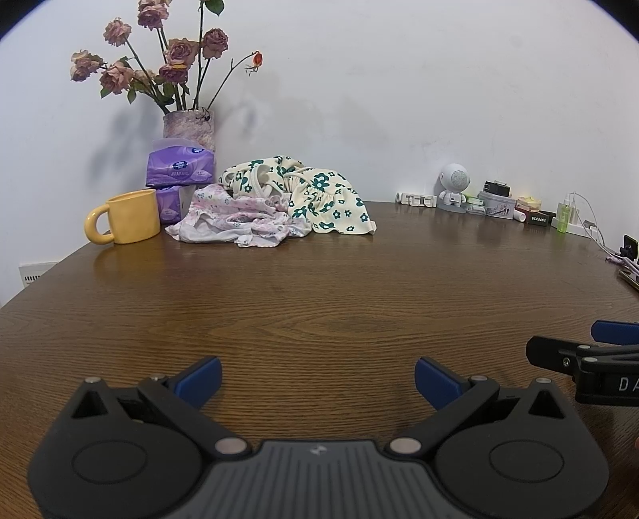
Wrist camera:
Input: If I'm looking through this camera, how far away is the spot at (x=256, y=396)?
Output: 163 mm
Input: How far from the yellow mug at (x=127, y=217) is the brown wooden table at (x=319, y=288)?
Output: 357 mm
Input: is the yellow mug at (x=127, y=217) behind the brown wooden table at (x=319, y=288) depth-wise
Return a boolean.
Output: true
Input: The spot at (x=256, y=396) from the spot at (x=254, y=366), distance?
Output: 27 mm
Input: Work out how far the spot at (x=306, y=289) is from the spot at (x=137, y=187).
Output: 716 mm
